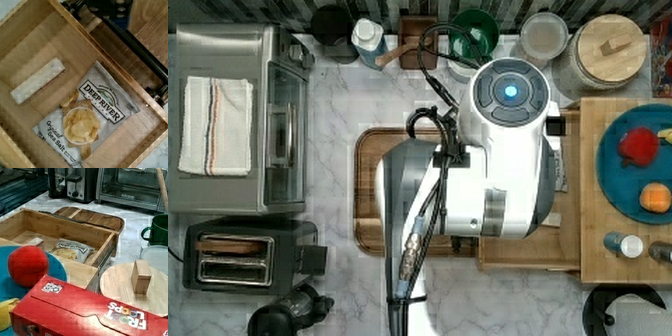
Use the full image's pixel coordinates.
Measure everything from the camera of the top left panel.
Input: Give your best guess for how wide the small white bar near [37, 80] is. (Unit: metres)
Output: roughly 0.029 m
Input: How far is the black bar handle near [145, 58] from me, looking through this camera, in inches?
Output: Its depth is about 15.4 in.
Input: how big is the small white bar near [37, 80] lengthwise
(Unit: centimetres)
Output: About 12.1 cm.
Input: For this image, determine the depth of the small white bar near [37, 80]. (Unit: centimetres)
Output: The camera is 43.1 cm from the small white bar near [37, 80].
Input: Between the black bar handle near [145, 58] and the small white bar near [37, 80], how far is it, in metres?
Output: Roughly 0.217 m in a straight line.
